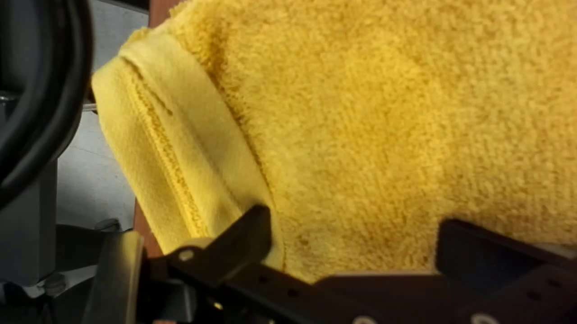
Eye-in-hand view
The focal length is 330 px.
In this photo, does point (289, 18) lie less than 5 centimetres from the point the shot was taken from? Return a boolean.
False

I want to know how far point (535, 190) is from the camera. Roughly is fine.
Around 11 centimetres.

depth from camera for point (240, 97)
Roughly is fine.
Around 13 centimetres.

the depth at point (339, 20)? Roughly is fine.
Around 12 centimetres.

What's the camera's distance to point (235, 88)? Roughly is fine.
Around 13 centimetres.

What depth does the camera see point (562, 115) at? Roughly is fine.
Around 11 centimetres.

